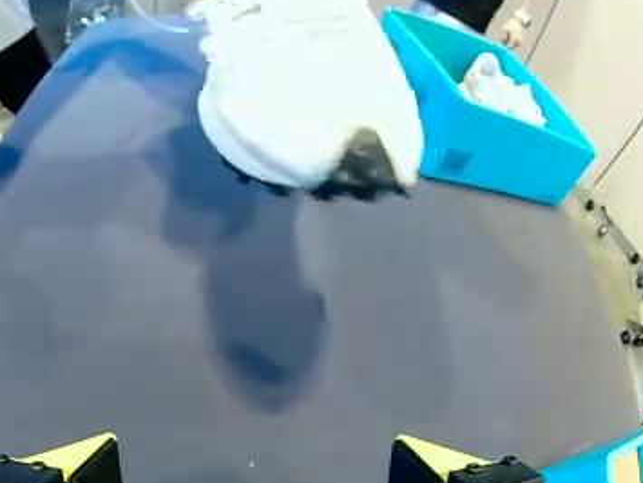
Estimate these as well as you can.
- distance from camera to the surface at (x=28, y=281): 30.9 cm
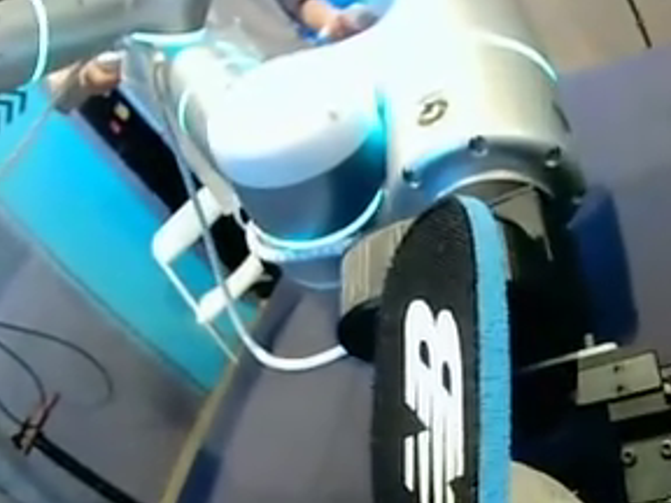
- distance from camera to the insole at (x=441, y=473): 8.3 cm
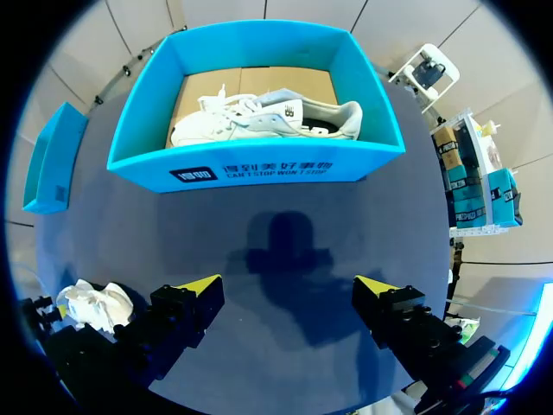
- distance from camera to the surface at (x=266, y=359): 25.9 cm
